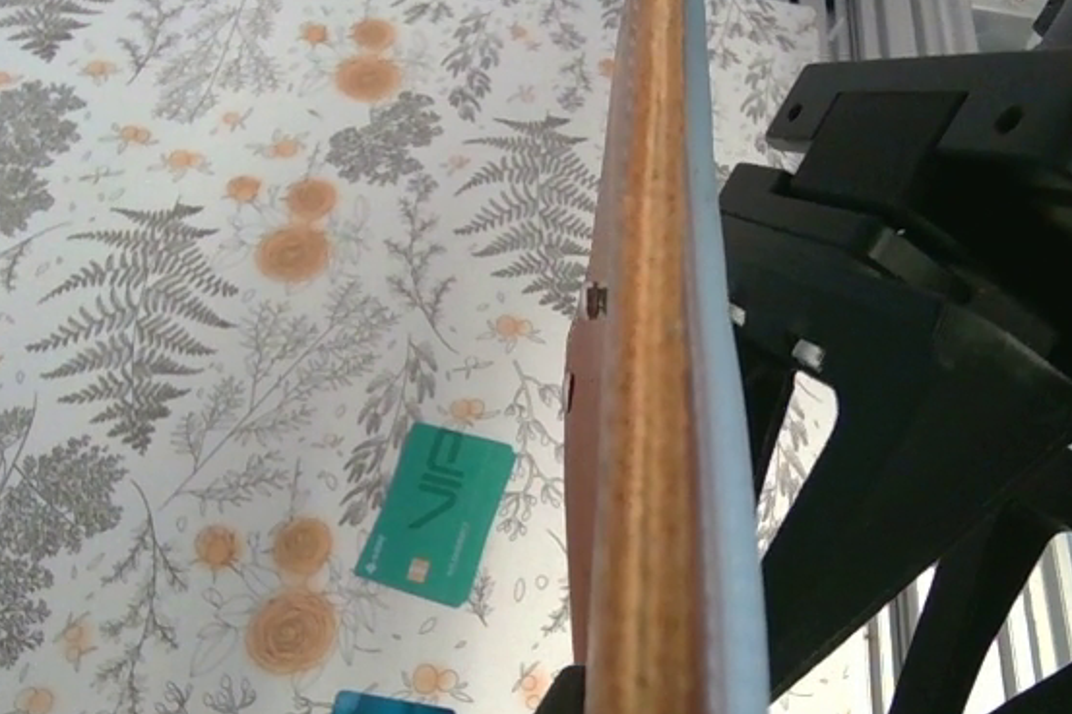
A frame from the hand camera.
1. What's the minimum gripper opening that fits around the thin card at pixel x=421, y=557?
5.3 cm, roughly.
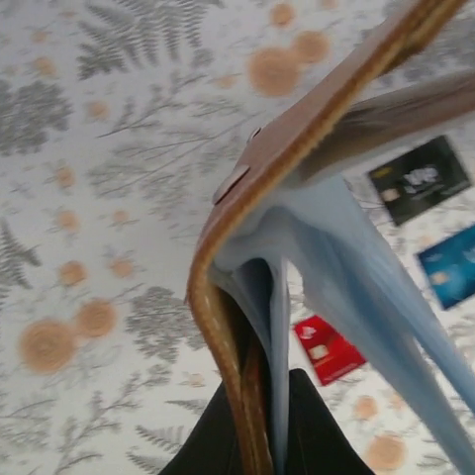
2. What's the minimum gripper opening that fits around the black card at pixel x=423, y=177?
5.2 cm, roughly.
